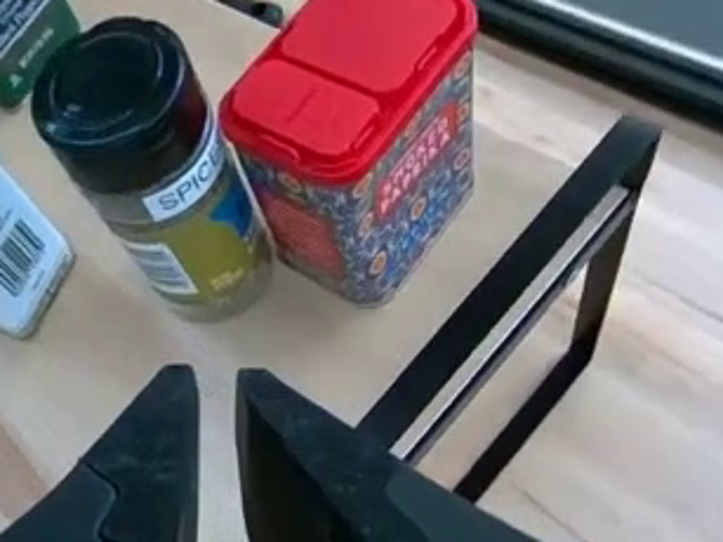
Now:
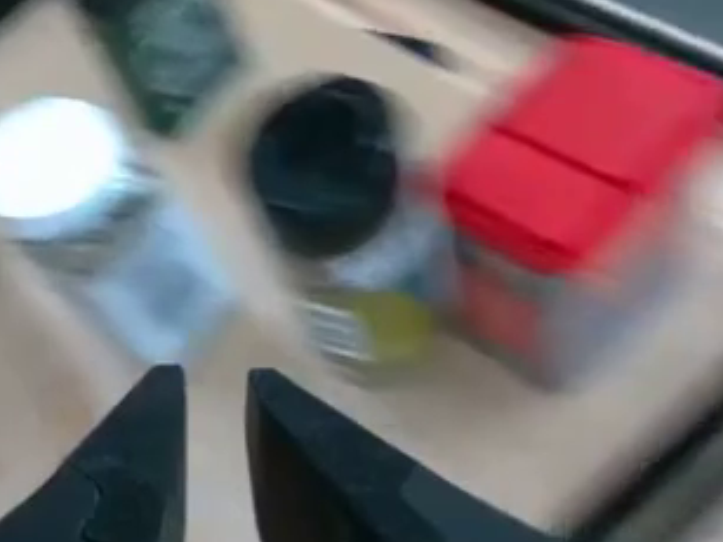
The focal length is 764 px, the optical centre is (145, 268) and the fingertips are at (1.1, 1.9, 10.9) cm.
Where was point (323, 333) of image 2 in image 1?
[155, 273]
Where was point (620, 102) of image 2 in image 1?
[380, 23]
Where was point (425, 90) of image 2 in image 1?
[240, 38]
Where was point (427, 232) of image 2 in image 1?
[224, 160]
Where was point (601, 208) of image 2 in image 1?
[369, 120]
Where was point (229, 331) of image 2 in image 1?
[75, 285]
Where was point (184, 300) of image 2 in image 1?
[17, 256]
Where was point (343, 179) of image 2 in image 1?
[134, 115]
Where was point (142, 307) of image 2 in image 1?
out of view
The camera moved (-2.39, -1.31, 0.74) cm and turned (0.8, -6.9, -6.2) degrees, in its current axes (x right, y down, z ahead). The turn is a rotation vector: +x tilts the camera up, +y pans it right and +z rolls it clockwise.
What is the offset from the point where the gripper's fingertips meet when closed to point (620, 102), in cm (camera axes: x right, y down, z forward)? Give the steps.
In image 1: (380, 23)
Lens distortion: small
With the camera's turn undone = (380, 23) rotated by (-0.8, 6.9, 6.2) degrees = (510, 56)
Shift in x = 510 - 620 = -110 px
Pixels from centre = 510 - 145 = 365 px
Depth = (focal length * move right - pixels from centre * move ahead) / shift = (764 * (-2.39) - 365 * 0.74) / (-110) = (-1825.96 - 270.1) / (-110) = -2096.06 / (-110) = 19.1 cm
Right of the camera = (x - centre x) * depth / focal length = (620 - 145) * 19.1 / 764 = 11.9 cm
Down from the camera = (y - centre y) * depth / focal length = (102 - 268) * 19.1 / 764 = -4.2 cm
Offset = (right, down, depth) - fingertips = (11.9, -4.2, 19.1) - (1.1, 1.9, 10.9) = (10.8, -6.1, 8.2) cm
Would closing now pinch that exact spot? no
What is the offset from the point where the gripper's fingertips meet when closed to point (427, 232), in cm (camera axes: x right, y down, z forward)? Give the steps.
In image 1: (224, 160)
Lens distortion: small
With the camera's turn undone = (224, 160) rotated by (-0.8, 6.9, 6.2) degrees = (329, 183)
Shift in x = 329 - 427 = -98 px
Pixels from centre = 329 - 145 = 184 px
Depth = (focal length * move right - pixels from centre * move ahead) / shift = (764 * (-2.39) - 184 * 0.74) / (-98) = (-1825.96 - 136.16) / (-98) = -1962.12 / (-98) = 20.0 cm
Right of the camera = (x - centre x) * depth / focal length = (427 - 145) * 20.0 / 764 = 7.4 cm
Down from the camera = (y - centre y) * depth / focal length = (232 - 268) * 20.0 / 764 = -0.9 cm
Offset = (right, down, depth) - fingertips = (7.4, -0.9, 20.0) - (1.1, 1.9, 10.9) = (6.3, -2.8, 9.1) cm
Would closing now pinch that exact spot? no
